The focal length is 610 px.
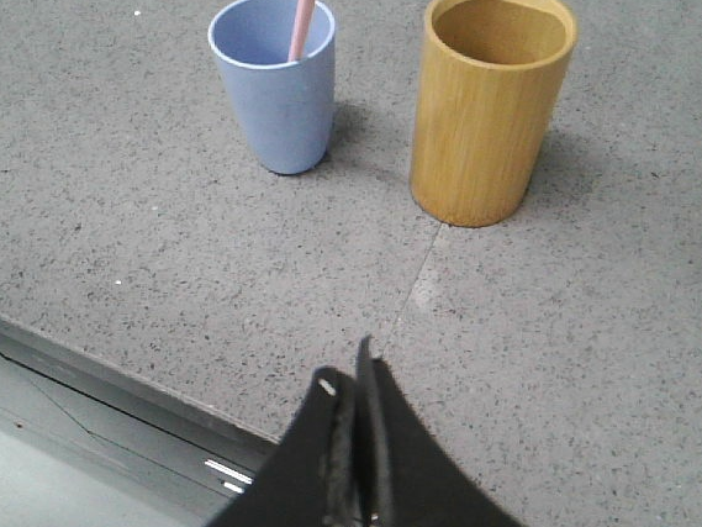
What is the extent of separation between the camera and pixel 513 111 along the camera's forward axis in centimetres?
32.8

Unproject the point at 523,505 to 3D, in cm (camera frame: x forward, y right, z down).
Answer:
(31.3, 8.7, 12.1)

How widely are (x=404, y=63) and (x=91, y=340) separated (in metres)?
0.329

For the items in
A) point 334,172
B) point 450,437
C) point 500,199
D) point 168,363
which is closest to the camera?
point 450,437

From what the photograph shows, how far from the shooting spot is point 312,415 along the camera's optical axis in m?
0.093

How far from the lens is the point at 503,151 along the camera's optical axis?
35.4cm

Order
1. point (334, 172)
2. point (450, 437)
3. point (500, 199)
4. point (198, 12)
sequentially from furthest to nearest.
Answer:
point (198, 12) > point (334, 172) > point (500, 199) > point (450, 437)

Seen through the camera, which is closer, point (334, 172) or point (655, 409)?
point (655, 409)

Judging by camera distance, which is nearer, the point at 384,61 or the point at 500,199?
the point at 500,199

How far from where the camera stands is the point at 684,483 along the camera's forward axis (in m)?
0.317

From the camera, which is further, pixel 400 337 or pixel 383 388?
pixel 400 337

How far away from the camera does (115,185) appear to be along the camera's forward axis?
17.48 inches

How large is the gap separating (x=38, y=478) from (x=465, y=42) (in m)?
1.066

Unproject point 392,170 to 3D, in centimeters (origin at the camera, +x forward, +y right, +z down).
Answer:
(44.4, 3.1, -6.8)

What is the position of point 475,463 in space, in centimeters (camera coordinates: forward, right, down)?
(32.5, 6.5, 10.5)

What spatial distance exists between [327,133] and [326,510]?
0.384m

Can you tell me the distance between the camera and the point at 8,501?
1.058 m

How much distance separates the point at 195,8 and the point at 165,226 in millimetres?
263

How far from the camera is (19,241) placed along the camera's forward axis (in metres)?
0.418

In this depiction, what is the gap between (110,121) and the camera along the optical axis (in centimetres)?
48.3

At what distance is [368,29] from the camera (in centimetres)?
54.4

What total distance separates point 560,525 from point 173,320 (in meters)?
0.244

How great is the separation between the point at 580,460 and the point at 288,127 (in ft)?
0.848
